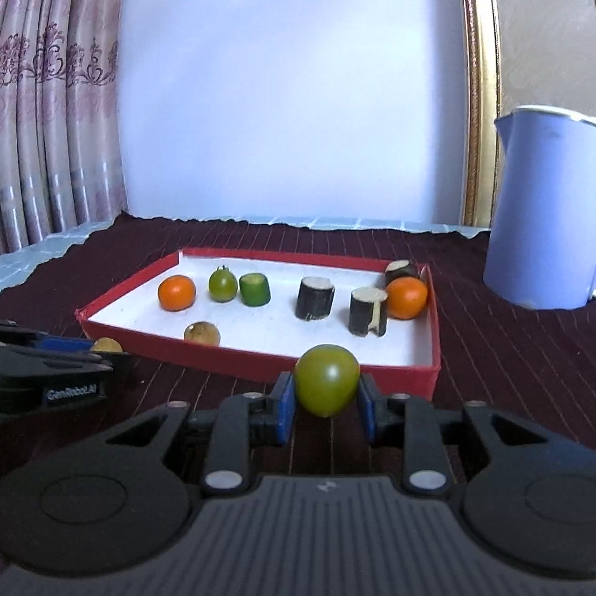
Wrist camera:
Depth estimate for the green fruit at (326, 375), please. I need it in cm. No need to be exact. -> 13 cm.
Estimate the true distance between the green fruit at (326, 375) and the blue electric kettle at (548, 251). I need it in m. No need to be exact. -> 0.32 m.
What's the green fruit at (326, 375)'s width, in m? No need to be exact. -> 0.03 m.
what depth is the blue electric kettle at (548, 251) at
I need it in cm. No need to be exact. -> 32 cm.
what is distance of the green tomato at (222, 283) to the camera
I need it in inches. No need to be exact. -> 14 in.
